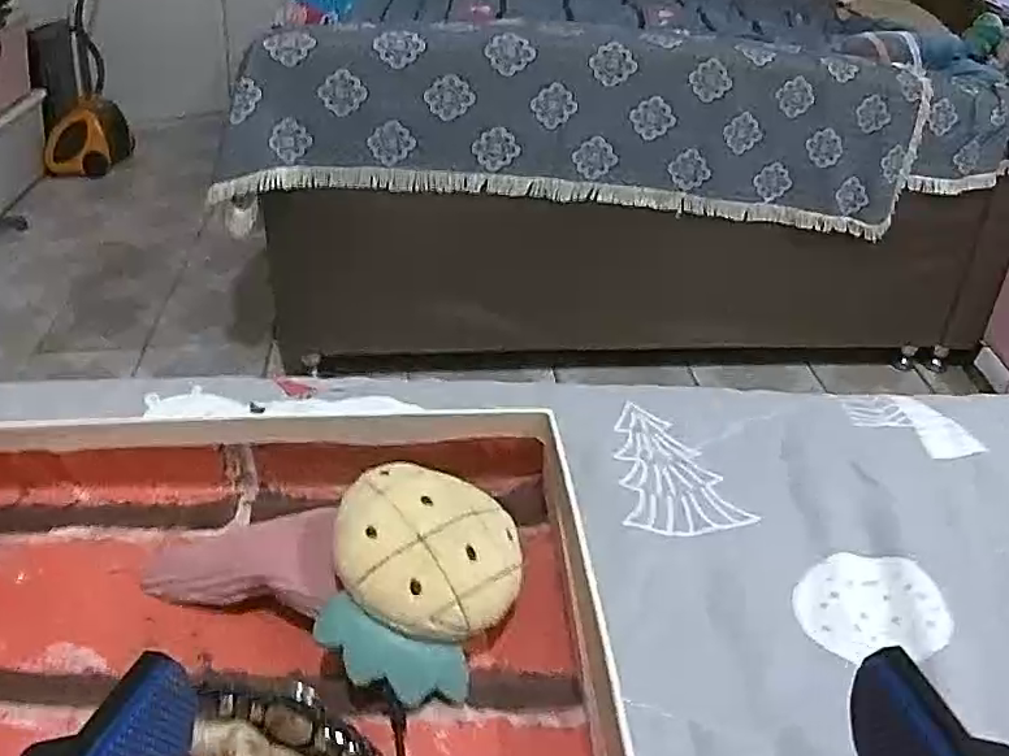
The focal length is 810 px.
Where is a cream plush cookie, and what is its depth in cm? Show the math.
Position in the image: (424, 548)
Opposite edges: (336, 524), (519, 585)
Size in the image = sqrt((519 - 336)^2 + (585 - 524)^2) = 193 px
True size ≈ 6.0 cm
Distance from the camera = focal length * true size / size in the image = 810 * 6.0 / 193 = 25.2 cm
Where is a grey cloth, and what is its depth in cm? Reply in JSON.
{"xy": [633, 85], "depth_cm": 131.2}
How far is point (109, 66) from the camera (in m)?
2.886
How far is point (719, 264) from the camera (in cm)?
155.8
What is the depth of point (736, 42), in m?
1.328
